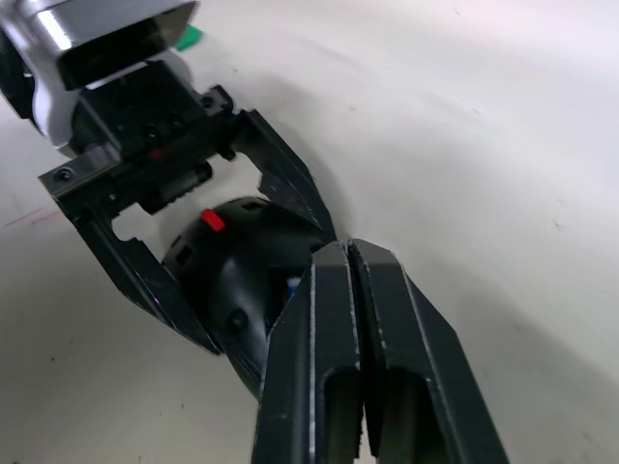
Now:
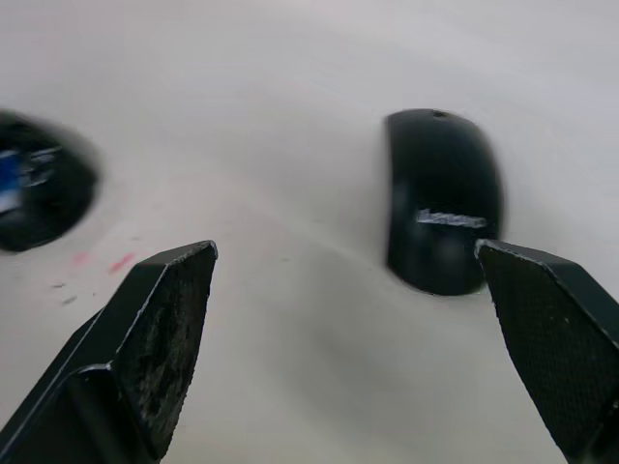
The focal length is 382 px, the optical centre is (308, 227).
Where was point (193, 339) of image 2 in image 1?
on the gripper
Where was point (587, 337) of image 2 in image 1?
on the gripper
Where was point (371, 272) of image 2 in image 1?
out of view
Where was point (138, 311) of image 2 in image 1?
on the gripper
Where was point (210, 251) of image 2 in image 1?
on the gripper
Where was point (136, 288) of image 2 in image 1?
on the gripper
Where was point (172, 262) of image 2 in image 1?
on the gripper
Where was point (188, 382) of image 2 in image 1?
on the gripper
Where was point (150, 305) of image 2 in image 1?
on the gripper
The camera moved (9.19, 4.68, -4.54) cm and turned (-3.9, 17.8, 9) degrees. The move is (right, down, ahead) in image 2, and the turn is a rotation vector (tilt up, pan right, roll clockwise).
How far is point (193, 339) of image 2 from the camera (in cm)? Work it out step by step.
Match in image 1: it moves with the camera, so can't triangulate
Depth by eye ≈ 8.2 cm
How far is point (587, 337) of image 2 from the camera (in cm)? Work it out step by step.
Match in image 1: it moves with the camera, so can't triangulate
Depth by eye ≈ 6.1 cm
